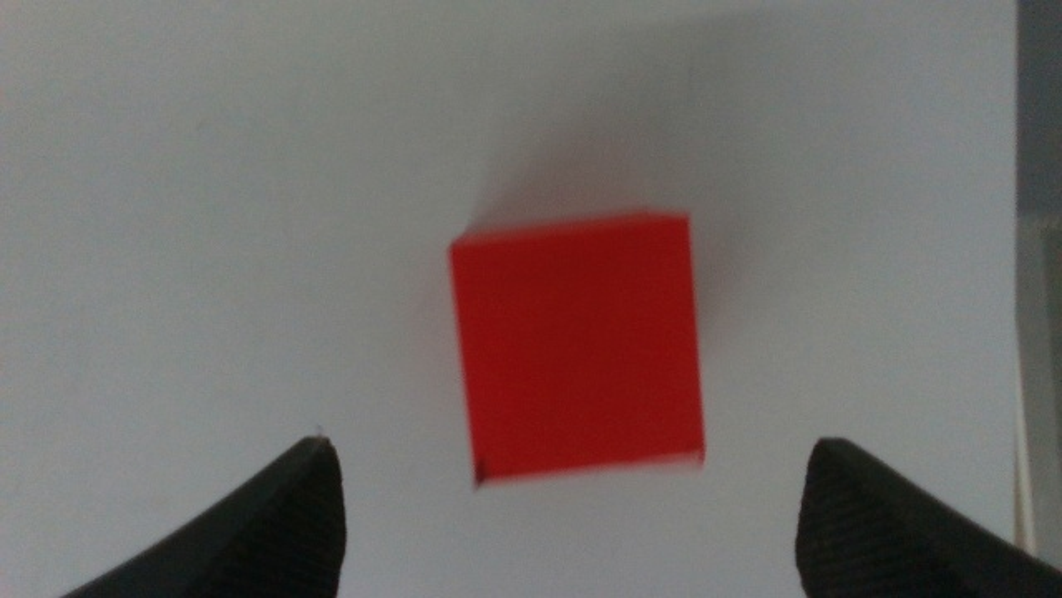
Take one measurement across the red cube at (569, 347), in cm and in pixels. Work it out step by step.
True size ~ 5.0 cm
Opposite edges: (460, 359), (698, 334)
Size in pixels = sqrt((698 - 460)**2 + (359 - 334)**2) = 239 px
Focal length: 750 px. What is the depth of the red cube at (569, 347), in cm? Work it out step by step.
Distance = focal length * true size / size in pixels = 750 * 5.0 / 239 = 15.7 cm
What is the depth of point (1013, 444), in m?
0.22
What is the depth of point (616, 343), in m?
0.16
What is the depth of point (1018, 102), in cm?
20.4
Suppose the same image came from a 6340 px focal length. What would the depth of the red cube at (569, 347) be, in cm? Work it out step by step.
Distance = focal length * true size / size in pixels = 6340 * 5.0 / 239 = 132.6 cm
